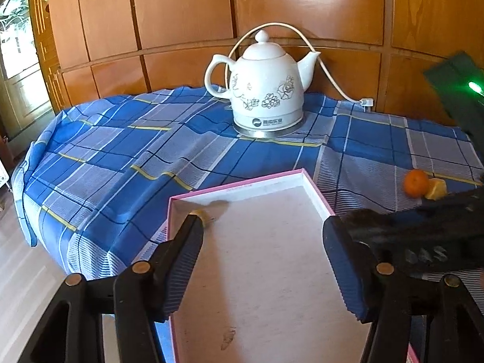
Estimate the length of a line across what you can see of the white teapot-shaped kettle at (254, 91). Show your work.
True size: about 18.1 cm
Edge pixels: (240, 127), (275, 43)
Apparent size = sqrt((275 - 240)^2 + (127 - 43)^2) = 91 px
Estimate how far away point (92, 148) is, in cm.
51.2
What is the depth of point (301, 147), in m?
0.43
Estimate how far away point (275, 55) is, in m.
0.43
